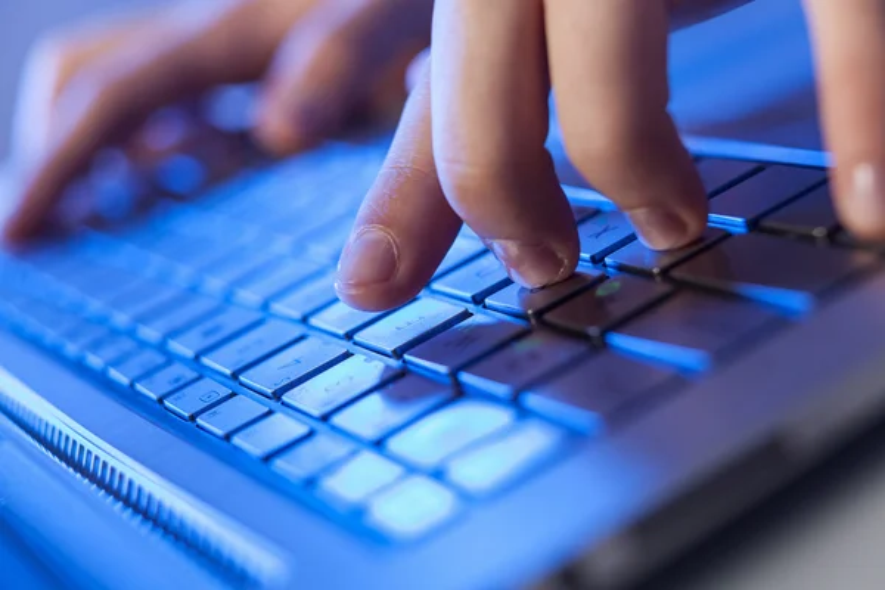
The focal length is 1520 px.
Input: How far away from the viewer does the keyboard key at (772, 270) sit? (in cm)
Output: 24 centimetres
